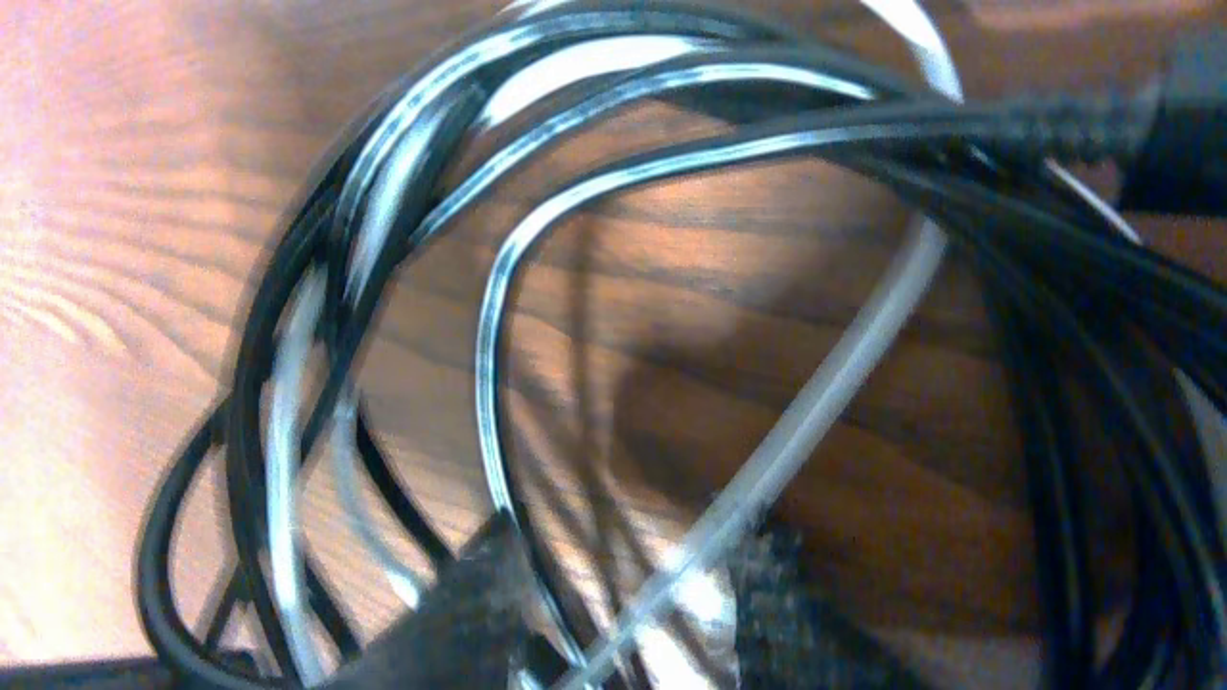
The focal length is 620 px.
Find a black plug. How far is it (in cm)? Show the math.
Location: (1178, 169)
Endpoints: (1173, 54), (1173, 213)
Span in the image = 213 - 54 = 159 px
Physical span ~ 1.6 cm
Depth = focal length * physical span / span in the image = 620 * 1.6 / 159 = 6.2 cm
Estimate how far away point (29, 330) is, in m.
0.329
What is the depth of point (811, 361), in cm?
8.7
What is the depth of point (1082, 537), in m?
0.070
